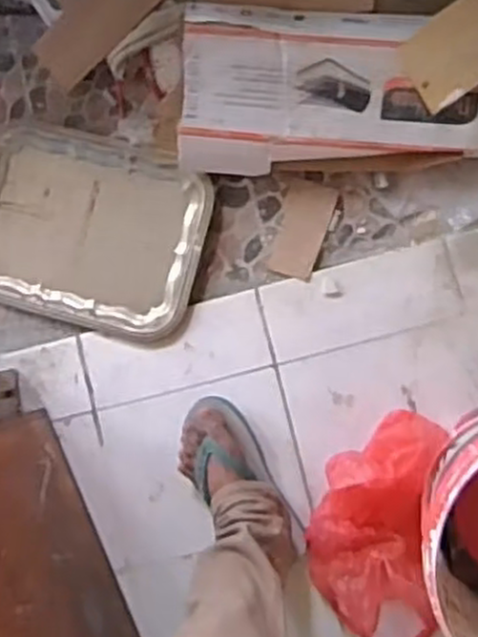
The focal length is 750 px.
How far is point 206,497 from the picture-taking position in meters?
1.156

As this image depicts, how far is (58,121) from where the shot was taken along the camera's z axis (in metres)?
1.273

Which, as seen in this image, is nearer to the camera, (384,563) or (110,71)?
(384,563)

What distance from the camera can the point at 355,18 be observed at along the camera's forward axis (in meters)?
1.080

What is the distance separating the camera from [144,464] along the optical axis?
1234mm

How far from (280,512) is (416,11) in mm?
764

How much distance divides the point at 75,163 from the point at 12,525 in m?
0.575

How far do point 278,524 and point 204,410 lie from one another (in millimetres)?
199

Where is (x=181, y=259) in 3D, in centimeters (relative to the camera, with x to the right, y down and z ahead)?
(-9.0, -9.6, 120.8)

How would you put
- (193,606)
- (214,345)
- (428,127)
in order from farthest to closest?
(214,345) → (428,127) → (193,606)

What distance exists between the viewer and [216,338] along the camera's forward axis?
3.962ft

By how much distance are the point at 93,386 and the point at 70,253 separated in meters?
0.227

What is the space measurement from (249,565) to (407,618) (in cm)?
29.4

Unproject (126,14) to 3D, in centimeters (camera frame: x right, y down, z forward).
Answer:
(-17.6, -47.6, 115.4)

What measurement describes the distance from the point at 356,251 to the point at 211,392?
1.053 ft

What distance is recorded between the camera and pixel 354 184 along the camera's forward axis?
1172mm

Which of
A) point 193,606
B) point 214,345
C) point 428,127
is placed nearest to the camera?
point 193,606

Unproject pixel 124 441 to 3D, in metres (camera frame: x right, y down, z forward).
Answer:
(-0.182, 0.194, 1.244)

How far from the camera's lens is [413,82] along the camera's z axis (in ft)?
3.486

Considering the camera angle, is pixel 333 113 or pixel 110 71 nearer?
pixel 333 113

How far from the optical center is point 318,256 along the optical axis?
3.886 ft

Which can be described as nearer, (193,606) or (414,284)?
(193,606)

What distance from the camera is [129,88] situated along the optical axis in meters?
1.258
